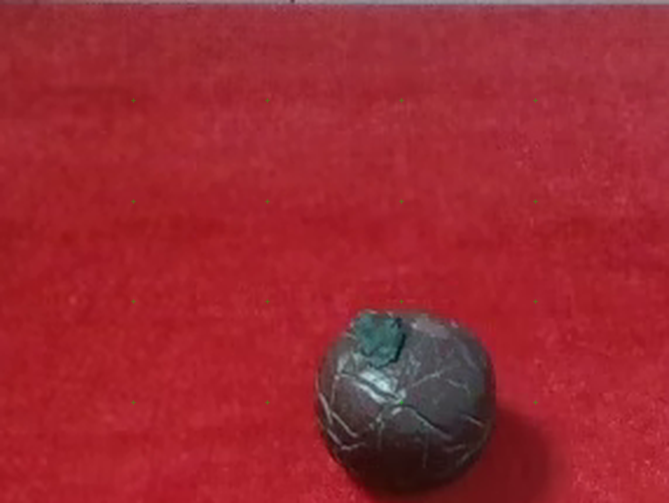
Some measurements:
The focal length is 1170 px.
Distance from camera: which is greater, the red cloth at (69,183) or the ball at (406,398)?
Between the ball at (406,398) and the red cloth at (69,183), the one that lies farther from the camera is the red cloth.
